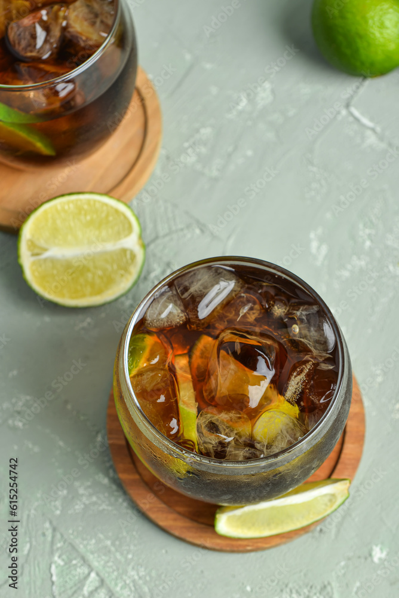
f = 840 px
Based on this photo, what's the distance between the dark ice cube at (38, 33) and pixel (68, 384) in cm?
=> 14.9
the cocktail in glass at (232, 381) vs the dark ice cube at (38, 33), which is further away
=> dark ice cube
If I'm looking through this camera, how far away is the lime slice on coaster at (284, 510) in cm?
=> 33.4
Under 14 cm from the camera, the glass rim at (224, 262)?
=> no
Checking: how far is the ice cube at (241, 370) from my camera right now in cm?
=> 29.4
